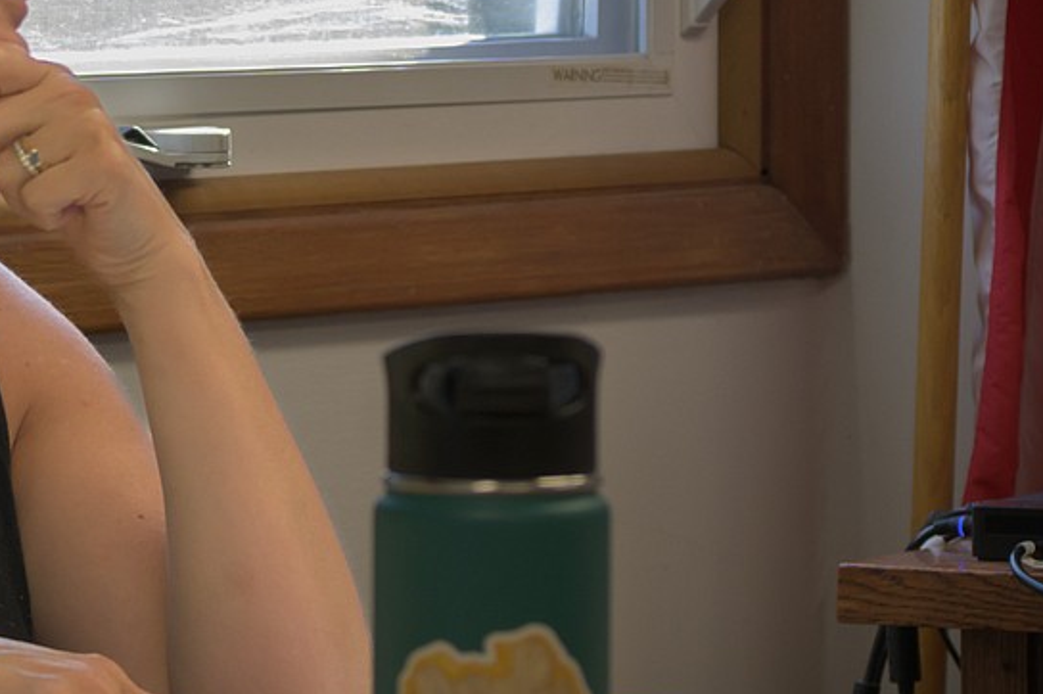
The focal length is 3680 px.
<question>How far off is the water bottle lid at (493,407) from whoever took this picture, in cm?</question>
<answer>115.9</answer>
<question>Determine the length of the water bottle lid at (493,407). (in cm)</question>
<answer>6.5</answer>
